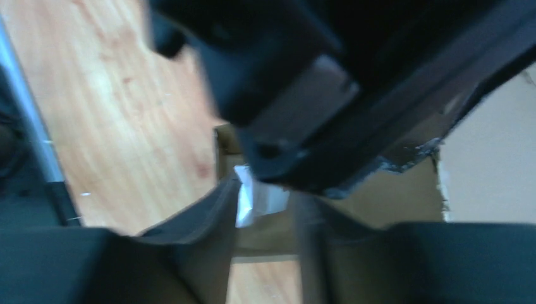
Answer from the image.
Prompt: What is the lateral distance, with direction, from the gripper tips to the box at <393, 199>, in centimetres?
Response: Right 14.7 centimetres

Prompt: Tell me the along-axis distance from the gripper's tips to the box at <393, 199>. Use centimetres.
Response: 6.8 centimetres

